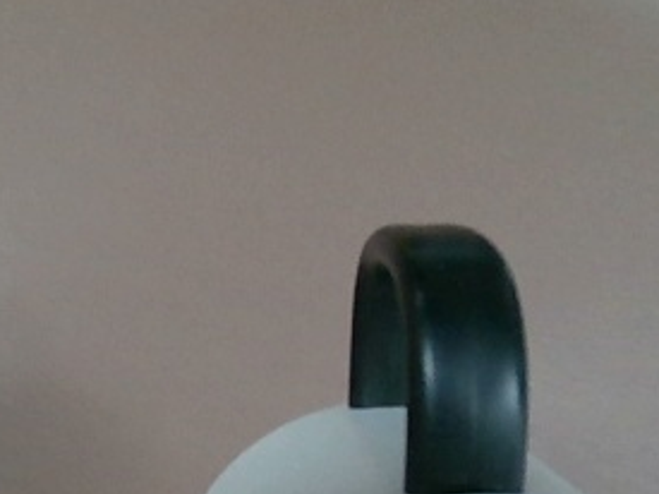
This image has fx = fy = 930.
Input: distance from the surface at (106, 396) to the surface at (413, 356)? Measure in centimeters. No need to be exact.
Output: 27 cm.
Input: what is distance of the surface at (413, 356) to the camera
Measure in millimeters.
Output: 125 mm.
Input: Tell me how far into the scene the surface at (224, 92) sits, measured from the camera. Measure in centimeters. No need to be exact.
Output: 40 cm.
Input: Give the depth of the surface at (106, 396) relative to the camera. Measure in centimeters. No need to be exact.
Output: 37 cm.
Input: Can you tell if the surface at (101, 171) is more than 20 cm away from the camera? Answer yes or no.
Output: Yes.
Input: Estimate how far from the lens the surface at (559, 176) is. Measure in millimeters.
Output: 423 mm.
